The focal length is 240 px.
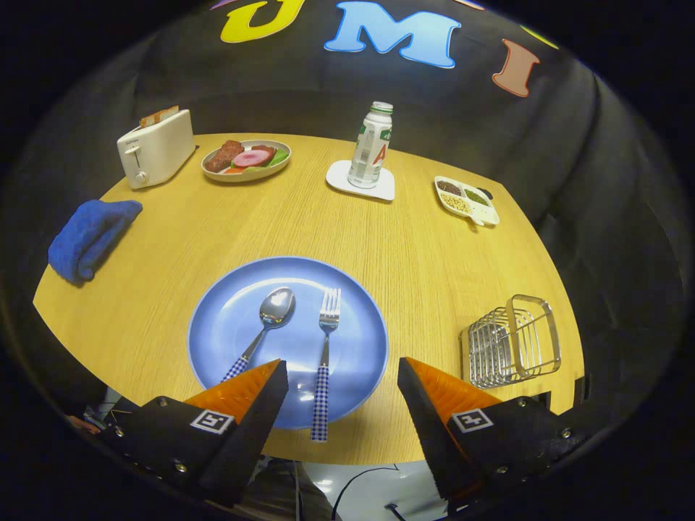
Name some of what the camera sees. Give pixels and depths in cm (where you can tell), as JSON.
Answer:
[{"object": "divided snack tray", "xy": [466, 200], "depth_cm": 47.0}, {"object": "fork", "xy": [326, 340], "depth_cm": 21.8}, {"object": "white toaster", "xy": [157, 148]}, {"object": "blue cloth", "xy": [90, 237]}, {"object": "bottle", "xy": [371, 145], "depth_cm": 35.5}, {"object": "wire cutlery holder", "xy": [513, 340]}]

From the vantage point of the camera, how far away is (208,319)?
7.79 inches

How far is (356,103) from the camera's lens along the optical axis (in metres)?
0.483

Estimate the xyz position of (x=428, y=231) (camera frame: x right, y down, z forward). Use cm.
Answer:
(13.7, -5.8, 38.1)

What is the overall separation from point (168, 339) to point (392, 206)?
410mm

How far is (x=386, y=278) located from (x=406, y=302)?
0.143 ft

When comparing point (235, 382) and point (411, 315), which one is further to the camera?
point (411, 315)

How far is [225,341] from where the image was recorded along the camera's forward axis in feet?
0.641

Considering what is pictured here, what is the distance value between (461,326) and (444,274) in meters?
0.091

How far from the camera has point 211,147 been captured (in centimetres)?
52.1

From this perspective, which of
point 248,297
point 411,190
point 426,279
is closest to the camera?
point 248,297

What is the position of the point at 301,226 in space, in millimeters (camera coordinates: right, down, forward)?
(-67, -58, 339)

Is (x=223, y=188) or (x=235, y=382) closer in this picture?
(x=235, y=382)

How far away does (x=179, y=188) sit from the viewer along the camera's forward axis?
38.7 centimetres

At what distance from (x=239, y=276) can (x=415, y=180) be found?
45.1cm

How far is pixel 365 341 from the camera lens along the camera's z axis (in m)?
0.220

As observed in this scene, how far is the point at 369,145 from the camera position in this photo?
0.356 metres

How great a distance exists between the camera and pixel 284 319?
0.225 m
